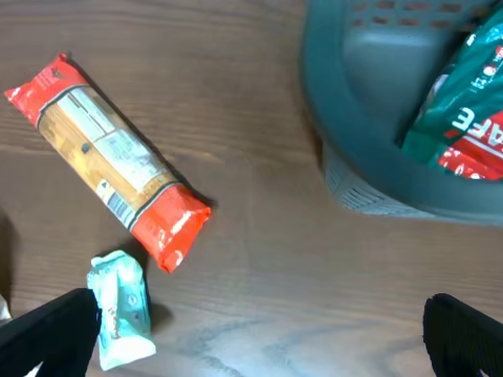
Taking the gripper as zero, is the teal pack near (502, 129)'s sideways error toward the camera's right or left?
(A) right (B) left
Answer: A
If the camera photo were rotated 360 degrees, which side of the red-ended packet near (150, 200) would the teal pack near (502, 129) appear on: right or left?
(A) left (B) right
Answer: B
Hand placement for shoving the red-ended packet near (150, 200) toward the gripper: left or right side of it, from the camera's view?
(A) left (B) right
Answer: A
